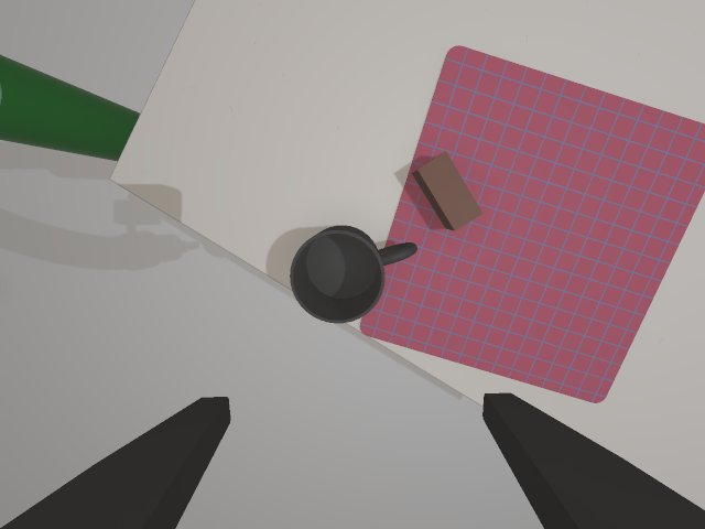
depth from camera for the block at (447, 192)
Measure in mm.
Roughly 321 millimetres.
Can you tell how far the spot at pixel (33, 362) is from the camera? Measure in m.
Roughly 1.445 metres.
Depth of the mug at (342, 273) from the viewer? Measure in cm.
Roughly 37.3 centimetres.
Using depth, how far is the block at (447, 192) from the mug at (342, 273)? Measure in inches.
Roughly 5.5 inches.
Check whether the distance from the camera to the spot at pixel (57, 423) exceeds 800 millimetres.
Yes.
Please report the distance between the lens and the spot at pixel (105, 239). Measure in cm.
Roughly 134.3 centimetres.
